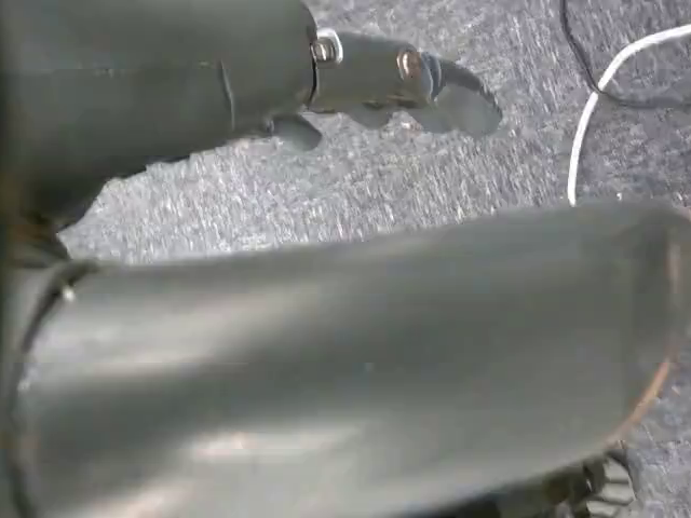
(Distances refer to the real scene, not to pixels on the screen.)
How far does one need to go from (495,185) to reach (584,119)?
0.112 meters

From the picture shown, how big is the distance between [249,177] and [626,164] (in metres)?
0.520

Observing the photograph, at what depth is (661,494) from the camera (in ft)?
1.419

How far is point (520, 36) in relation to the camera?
1.609 ft

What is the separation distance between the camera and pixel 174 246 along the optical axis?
85.2 cm

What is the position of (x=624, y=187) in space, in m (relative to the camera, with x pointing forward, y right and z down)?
(0.444, 0.278, -0.071)

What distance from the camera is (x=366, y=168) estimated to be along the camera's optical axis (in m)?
0.617

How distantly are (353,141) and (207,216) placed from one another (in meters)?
0.309

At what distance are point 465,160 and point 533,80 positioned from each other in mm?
110

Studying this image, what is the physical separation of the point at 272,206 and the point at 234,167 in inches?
3.91

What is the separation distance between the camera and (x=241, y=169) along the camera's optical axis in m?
0.744

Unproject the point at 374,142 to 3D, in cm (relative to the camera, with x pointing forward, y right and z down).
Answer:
(60.6, 3.8, -15.2)

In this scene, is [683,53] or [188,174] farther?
[188,174]

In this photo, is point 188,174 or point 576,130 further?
point 188,174

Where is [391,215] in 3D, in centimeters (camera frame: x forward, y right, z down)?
(60.1, 6.0, -5.7)

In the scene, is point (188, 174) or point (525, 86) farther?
point (188, 174)

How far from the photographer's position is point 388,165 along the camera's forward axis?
1.963 ft

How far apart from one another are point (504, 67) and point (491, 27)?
0.049 metres

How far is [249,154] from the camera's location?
731 millimetres

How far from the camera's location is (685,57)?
1.350ft

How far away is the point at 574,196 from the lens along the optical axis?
47.0 centimetres
